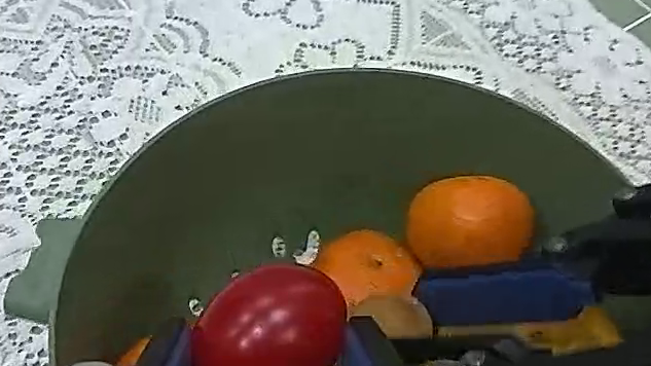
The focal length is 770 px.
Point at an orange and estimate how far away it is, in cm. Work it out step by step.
Pixel: (463, 221)
Opposite edges: (407, 222), (534, 222)
Apparent size = 534 - 407 = 127 px
Real size ~ 4.5 cm
Depth = focal length * real size / apparent size = 770 * 4.5 / 127 = 27.3 cm
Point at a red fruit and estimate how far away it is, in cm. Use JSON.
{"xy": [274, 328], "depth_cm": 14.6}
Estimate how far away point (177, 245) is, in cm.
26.3
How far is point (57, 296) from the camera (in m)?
0.199
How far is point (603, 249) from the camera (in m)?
0.190
